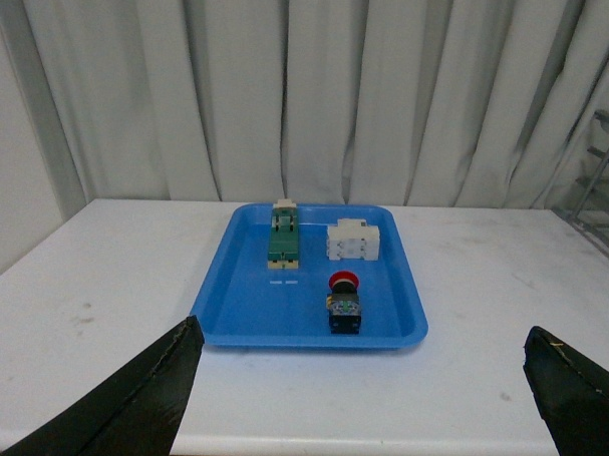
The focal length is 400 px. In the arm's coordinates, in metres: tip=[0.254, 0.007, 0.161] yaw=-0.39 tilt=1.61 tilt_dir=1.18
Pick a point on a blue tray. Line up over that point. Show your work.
Blue tray: at (253, 305)
Going straight down, the gripper lands: below the image
Offset right in the image ≈ -0.089 m
Offset up in the image ≈ 0.331 m
Image right, in the arm's axes = (cos(yaw), sin(yaw)) = (cos(-0.39), sin(-0.39)) = (0.925, -0.380)
Image up, in the arm's axes = (-sin(yaw), cos(yaw)) = (0.380, 0.925)
Move = offset right · image right + offset up · image up = -0.089 · (0.925, -0.380) + 0.331 · (0.380, 0.925) = (0.043, 0.340) m
New position = tip + move = (0.254, 0.007) + (0.043, 0.340) = (0.297, 0.347) m
Length of the move = √(0.043² + 0.340²) = 0.343 m
Lined up already (within 0.02 m)? 0.343 ≥ 0.02, so no
